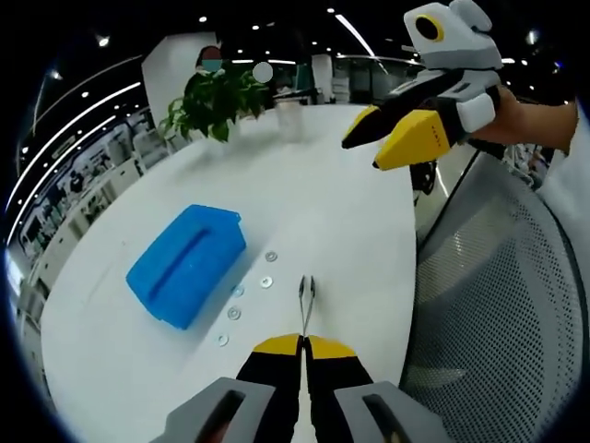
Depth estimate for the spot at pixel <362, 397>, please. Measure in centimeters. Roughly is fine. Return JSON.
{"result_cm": 5}
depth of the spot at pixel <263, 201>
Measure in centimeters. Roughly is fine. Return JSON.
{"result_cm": 35}
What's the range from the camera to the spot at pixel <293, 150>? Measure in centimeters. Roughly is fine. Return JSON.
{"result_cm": 53}
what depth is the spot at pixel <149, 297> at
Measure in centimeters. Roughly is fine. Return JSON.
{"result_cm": 20}
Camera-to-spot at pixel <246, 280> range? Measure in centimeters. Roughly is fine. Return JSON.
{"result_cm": 24}
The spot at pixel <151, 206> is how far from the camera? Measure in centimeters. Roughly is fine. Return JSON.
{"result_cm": 43}
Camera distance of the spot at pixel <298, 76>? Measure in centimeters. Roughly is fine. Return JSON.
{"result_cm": 117}
